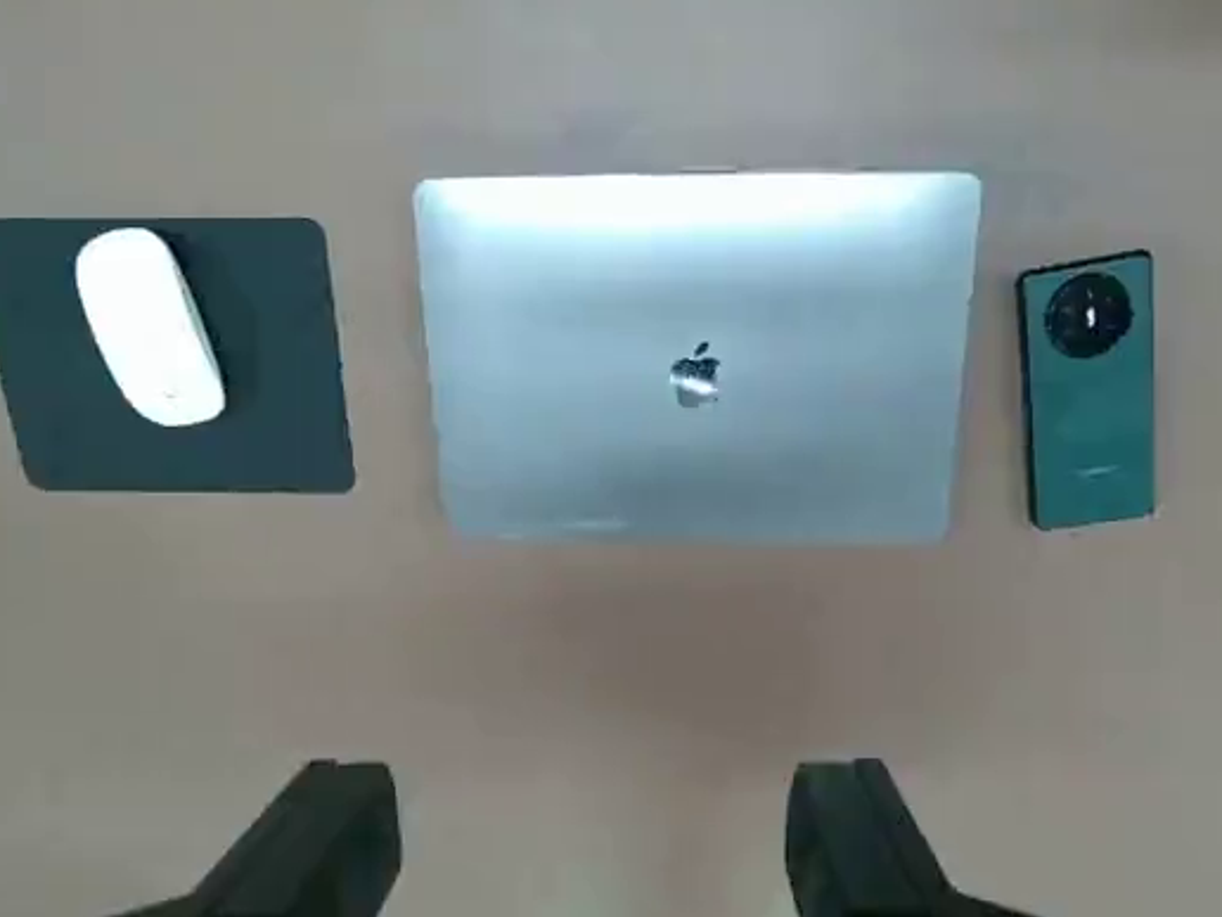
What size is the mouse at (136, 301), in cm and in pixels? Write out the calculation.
Physical size ≈ 11.3 cm
Endpoints: (110, 230), (184, 425)
Size in pixels = √((184 - 110)² + (425 - 230)²) = 209 px
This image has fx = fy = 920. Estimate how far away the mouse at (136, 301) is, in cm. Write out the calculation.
Depth = focal length · physical size / size in pixels = 920 · 11.3 / 209 = 49.7 cm
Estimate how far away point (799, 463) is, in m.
0.547
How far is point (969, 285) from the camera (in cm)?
50.8
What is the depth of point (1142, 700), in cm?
60.3
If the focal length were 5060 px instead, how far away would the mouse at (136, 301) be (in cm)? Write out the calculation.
Depth = focal length · physical size / size in pixels = 5060 · 11.3 / 209 = 273.6 cm
